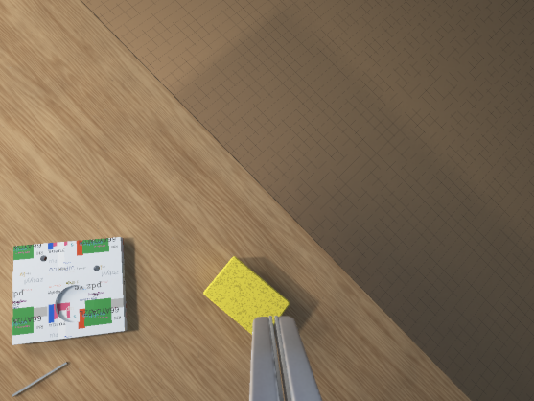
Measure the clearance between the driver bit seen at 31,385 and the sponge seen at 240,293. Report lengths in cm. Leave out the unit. 19.6
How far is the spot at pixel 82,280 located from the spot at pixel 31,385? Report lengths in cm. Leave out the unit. 14.3
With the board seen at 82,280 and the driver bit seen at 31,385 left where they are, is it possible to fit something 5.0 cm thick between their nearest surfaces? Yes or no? no
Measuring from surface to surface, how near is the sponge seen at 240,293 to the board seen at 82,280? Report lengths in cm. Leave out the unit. 10.7
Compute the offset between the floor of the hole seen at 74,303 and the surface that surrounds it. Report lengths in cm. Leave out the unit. 0.5
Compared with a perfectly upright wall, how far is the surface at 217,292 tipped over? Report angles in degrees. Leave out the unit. 90
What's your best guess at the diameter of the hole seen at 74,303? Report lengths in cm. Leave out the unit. 4.9
